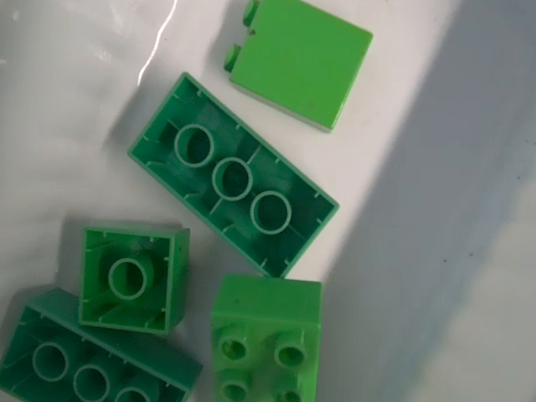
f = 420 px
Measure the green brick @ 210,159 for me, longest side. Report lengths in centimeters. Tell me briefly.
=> Based on the photo, the length of the green brick @ 210,159 is estimated at 6 centimeters.
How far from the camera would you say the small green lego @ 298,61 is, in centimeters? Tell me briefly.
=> The estimated depth of the small green lego @ 298,61 from the camera is 14 centimeters.
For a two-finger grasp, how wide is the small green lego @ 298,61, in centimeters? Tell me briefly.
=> The width of the small green lego @ 298,61 is 4 centimeters.
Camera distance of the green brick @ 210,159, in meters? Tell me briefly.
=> From where the picture was taken, the green brick @ 210,159 is about 0.14 meters away.
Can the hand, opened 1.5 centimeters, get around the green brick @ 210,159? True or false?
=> false
